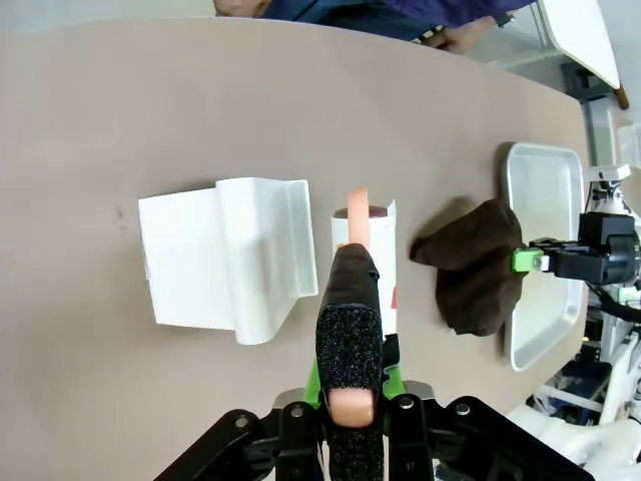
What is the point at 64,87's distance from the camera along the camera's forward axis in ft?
0.729

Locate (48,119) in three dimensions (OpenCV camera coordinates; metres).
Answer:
(-0.216, -0.100, 0.219)

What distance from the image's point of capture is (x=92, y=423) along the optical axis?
0.253 m

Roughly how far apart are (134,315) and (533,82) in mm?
697

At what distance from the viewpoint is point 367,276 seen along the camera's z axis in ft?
0.423

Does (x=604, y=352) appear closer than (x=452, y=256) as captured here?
No

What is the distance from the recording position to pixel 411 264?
408mm

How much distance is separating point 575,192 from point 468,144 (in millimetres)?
368

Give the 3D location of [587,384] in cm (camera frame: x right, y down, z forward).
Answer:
(194.0, 100.7, 200.7)

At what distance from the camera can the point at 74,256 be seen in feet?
0.795

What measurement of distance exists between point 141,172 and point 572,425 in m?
0.961

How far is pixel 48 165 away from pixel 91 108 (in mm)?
57

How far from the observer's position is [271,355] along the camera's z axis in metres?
0.334

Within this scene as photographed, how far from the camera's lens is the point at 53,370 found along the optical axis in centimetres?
23.6

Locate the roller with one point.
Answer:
(385, 263)

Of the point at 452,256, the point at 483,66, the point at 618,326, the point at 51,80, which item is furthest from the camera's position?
the point at 618,326

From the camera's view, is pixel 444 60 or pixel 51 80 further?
pixel 444 60

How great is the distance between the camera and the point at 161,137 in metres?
0.269

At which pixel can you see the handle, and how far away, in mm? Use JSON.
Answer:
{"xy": [348, 340], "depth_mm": 97}
